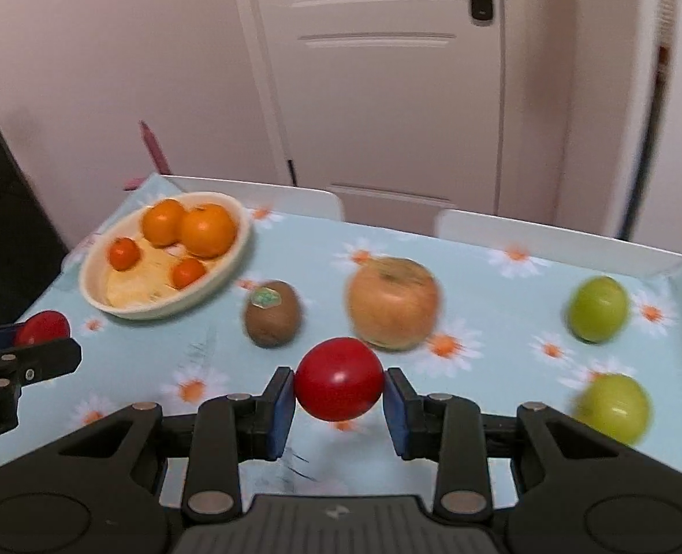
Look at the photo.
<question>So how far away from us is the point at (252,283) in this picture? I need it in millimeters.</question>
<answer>The depth is 428 millimeters.</answer>
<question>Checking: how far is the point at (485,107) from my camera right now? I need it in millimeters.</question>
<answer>I'd estimate 1155 millimeters.</answer>
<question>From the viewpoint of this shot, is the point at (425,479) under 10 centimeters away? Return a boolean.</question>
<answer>false</answer>
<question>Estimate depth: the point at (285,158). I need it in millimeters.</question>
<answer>Depth: 1613 millimeters.</answer>
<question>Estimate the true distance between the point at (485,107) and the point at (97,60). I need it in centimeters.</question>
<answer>107.3 centimeters</answer>
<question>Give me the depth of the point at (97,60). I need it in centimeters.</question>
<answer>83.0 centimeters, roughly.</answer>
